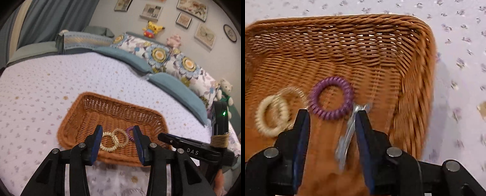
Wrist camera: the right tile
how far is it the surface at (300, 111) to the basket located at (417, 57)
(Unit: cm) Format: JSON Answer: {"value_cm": 12}
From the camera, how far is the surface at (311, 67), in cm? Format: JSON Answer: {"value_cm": 26}
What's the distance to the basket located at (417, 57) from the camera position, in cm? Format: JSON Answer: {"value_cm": 18}
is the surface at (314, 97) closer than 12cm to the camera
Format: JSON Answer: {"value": false}
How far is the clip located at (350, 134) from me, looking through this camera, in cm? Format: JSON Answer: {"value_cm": 19}
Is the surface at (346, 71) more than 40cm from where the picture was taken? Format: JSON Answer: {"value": false}
